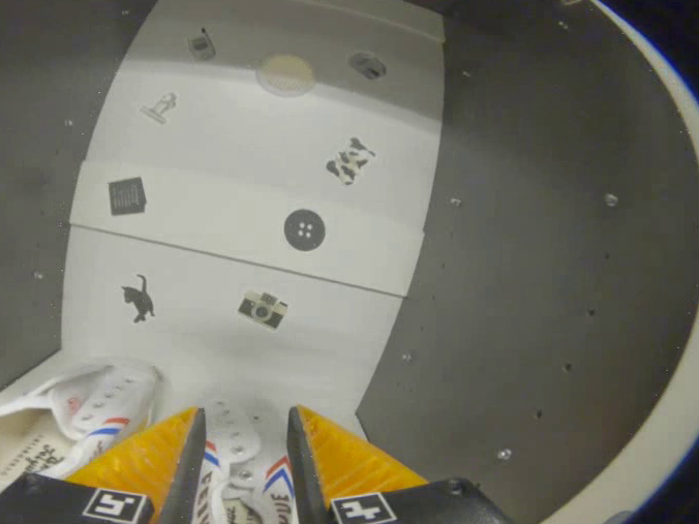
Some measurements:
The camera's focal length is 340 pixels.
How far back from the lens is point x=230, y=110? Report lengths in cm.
~27.6 cm.
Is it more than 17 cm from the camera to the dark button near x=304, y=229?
Yep.
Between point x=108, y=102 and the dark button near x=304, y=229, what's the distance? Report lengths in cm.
~24.8 cm.
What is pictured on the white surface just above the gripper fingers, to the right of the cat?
A camera
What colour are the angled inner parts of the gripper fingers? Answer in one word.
Orange
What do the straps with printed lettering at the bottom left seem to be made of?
Plastic or vinyl
